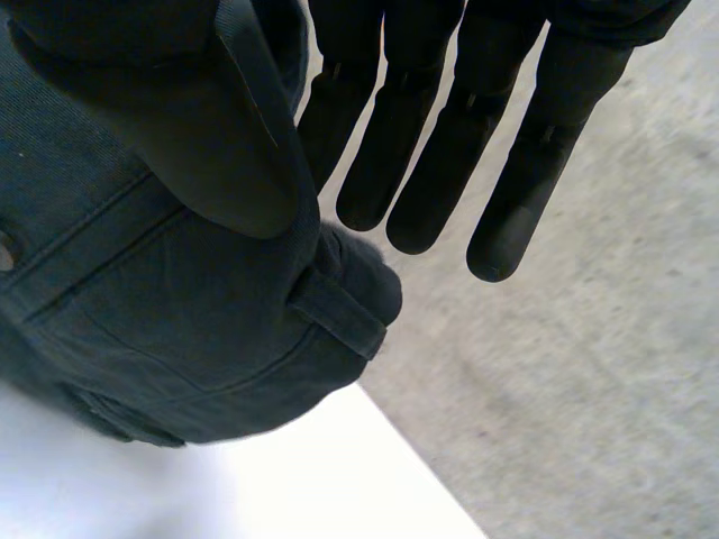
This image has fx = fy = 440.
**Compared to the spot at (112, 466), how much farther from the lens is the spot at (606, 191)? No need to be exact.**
0.20m

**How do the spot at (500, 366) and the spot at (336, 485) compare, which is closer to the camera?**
the spot at (336, 485)

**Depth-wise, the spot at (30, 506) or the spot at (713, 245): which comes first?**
the spot at (30, 506)

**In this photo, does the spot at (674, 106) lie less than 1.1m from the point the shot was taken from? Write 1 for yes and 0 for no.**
1

